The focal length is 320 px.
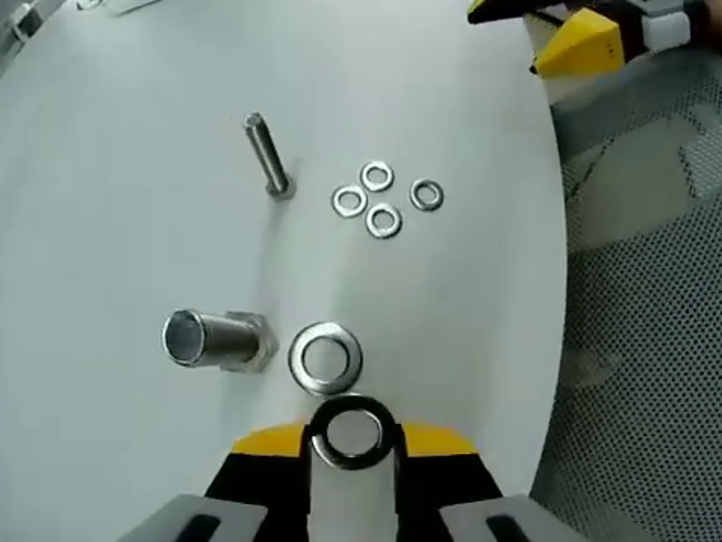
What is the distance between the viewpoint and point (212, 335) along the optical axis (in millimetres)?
100

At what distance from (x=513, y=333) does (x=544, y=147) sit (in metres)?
0.135

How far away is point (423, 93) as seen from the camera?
0.645 ft

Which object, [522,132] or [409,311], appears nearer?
[409,311]

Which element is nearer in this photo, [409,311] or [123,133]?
[409,311]

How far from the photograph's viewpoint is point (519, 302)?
16.4 centimetres

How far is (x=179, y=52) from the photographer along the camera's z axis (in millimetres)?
212

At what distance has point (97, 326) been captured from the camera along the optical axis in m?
0.152

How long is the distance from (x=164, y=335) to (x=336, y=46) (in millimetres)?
238

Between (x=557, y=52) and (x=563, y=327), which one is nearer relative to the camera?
(x=557, y=52)

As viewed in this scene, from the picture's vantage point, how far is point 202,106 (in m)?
0.192

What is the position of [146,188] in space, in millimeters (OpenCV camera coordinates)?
(-144, -57, 175)

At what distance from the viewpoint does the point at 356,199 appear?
0.174 m

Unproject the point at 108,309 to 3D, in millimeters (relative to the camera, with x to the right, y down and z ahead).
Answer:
(-160, 23, 155)

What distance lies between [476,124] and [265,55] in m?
0.171

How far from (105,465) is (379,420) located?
0.618 feet

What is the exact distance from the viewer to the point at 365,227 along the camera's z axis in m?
0.171
